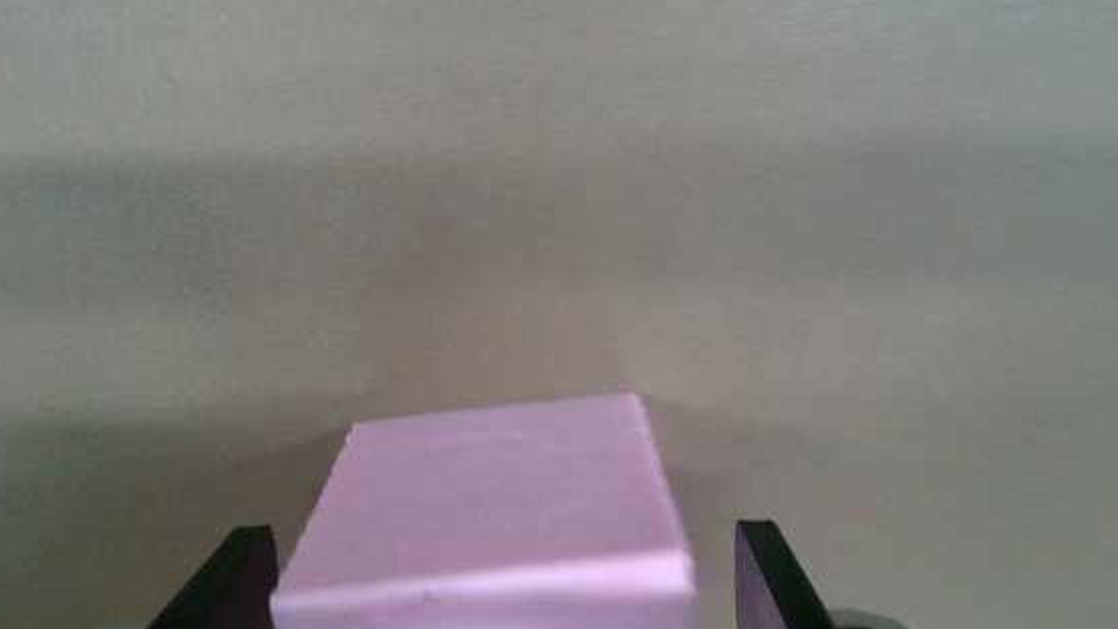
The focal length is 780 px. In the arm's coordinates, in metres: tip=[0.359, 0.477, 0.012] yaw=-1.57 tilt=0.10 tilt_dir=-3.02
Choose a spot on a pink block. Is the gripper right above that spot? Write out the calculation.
Pink block: at (488, 575)
Going straight down, the gripper lands at: (507, 537)
Offset right in the image ~ -0.001 m
Offset up in the image ~ 0.022 m (measured in the arm's xy plane; from this camera angle, the point appears below the landing spot)
Image right, in the arm's axes = (cos(yaw), sin(yaw)) = (cos(-1.57), sin(-1.57)) = (0.001, -1.000)
Image up, in the arm's axes = (-sin(yaw), cos(yaw)) = (1.000, 0.001)
Move = offset right * image right + offset up * image up = -0.001 * (0.001, -1.000) + 0.022 * (1.000, 0.001) = (0.022, 0.001) m
New position = tip + move = (0.359, 0.477) + (0.022, 0.001) = (0.381, 0.478) m
Distance to move = sqrt(0.022**2 + 0.001**2) = 0.022 m
Lined up (within 0.02 m)? 0.022 >= 0.02, so no
